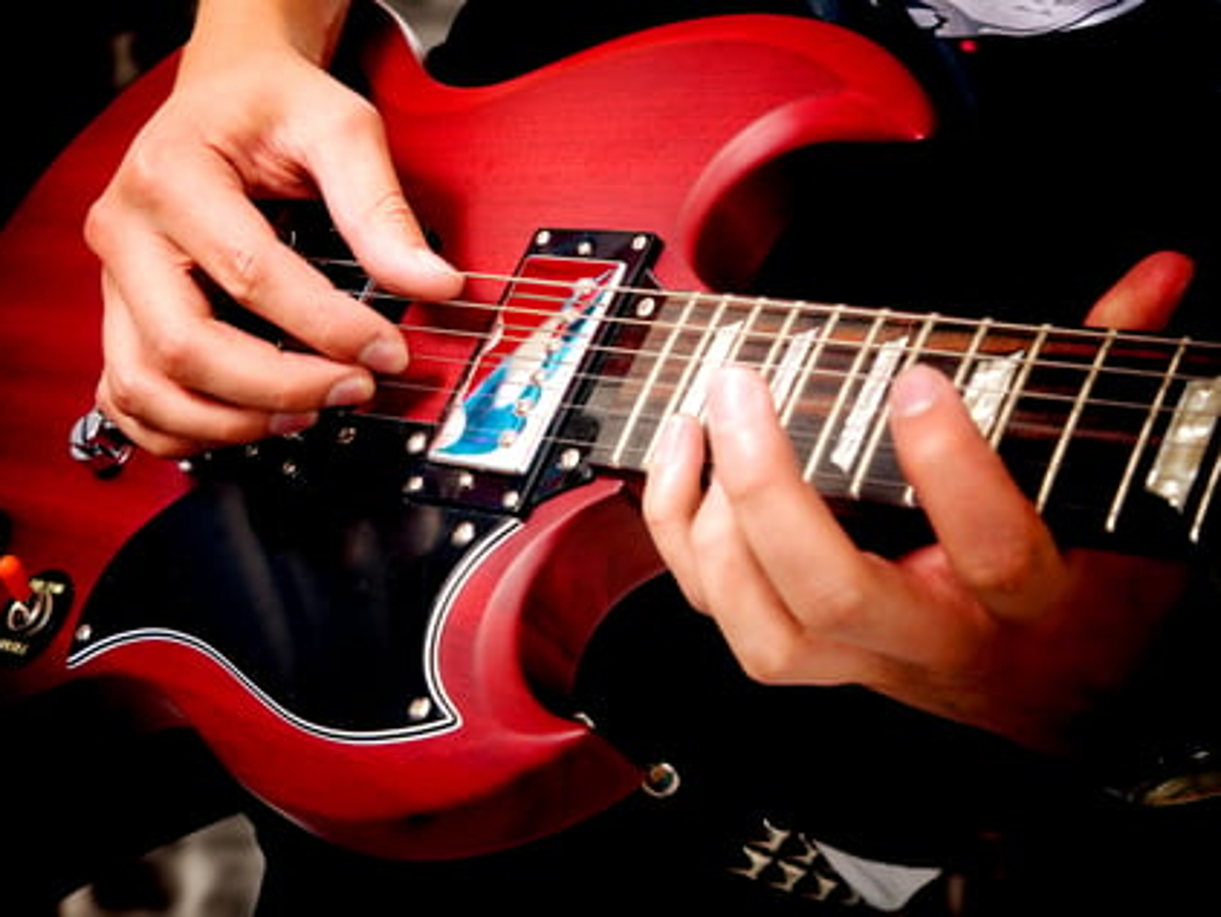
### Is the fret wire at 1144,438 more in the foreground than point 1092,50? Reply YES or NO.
YES.

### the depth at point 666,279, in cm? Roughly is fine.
38 cm.

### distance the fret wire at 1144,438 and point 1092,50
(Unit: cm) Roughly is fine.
19 cm.

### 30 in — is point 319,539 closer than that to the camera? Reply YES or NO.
YES.

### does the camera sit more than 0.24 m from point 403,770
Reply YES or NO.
YES.

